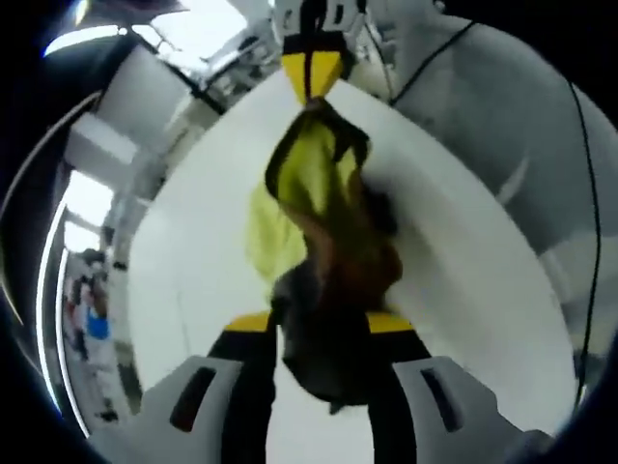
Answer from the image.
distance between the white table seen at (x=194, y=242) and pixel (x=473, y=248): 49.5 cm
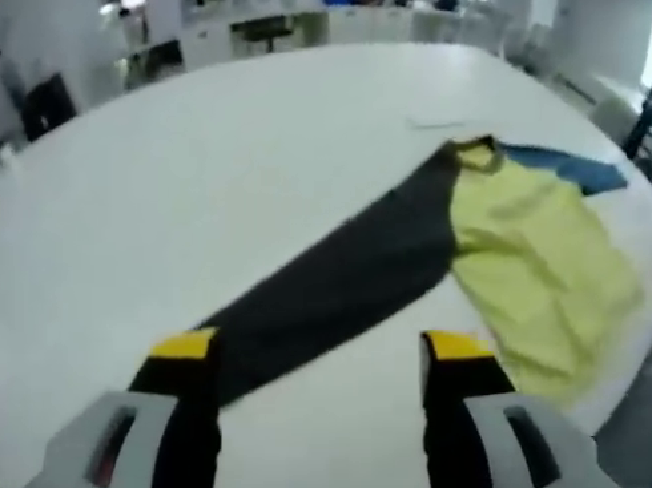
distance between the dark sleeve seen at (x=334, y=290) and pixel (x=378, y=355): 8.3 cm
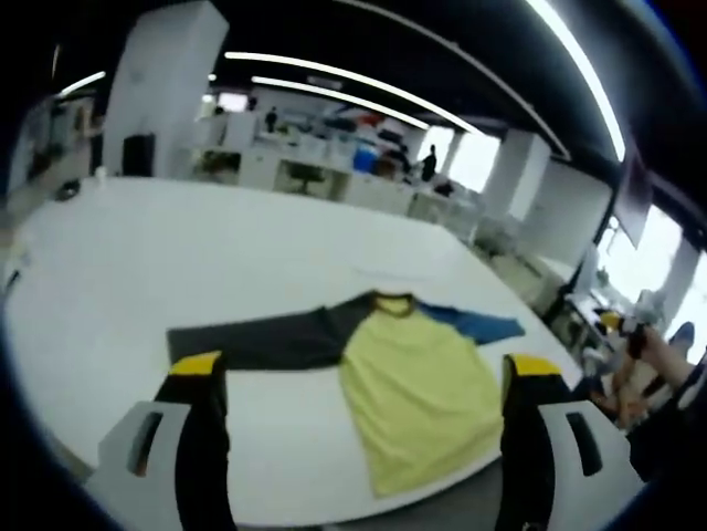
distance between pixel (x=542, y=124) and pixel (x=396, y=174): 304.8 cm
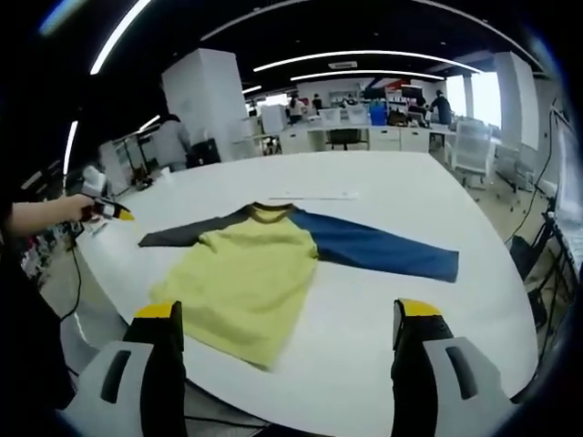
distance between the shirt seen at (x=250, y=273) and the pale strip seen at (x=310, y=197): 34.0 cm
